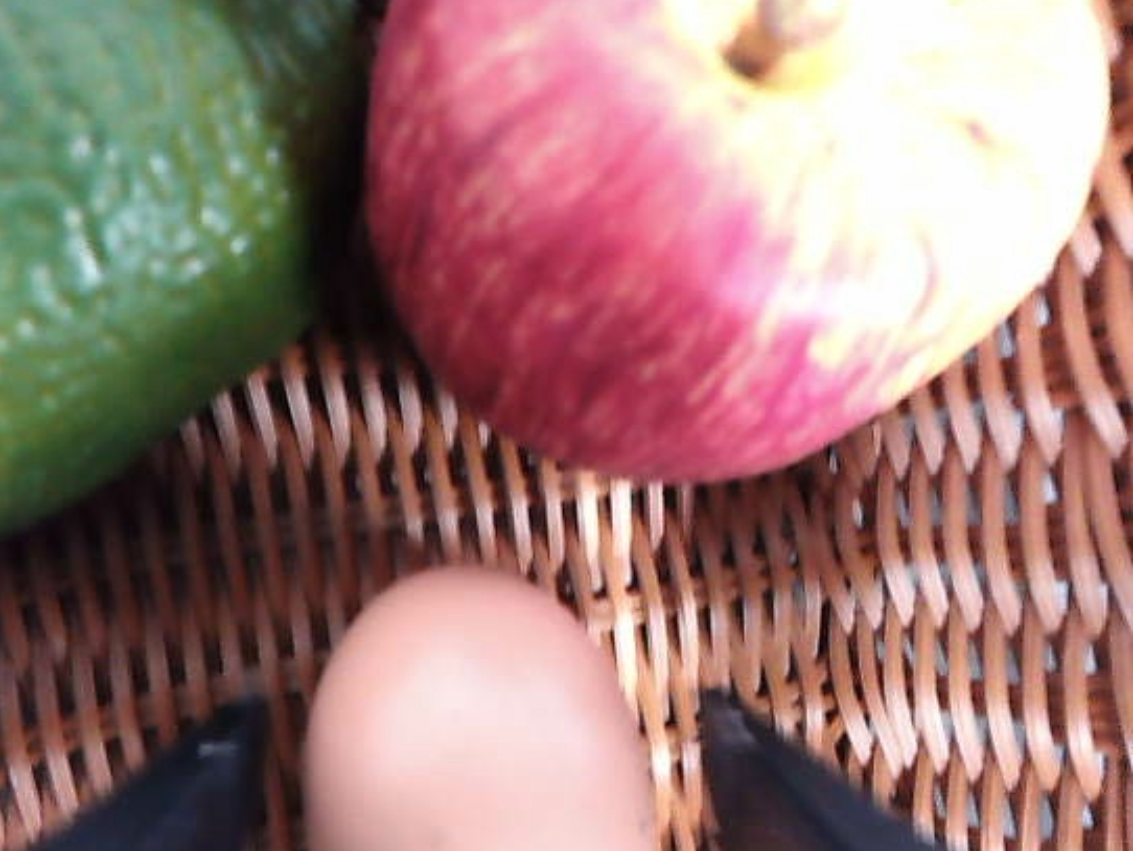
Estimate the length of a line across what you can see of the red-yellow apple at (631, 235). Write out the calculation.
Actual span ~ 6.5 cm
Opposite edges: (371, 235), (1069, 235)
Span in pixels = 1069 - 371 = 698 px
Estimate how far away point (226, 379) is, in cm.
11.0
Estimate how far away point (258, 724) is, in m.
0.116
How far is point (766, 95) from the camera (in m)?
0.075
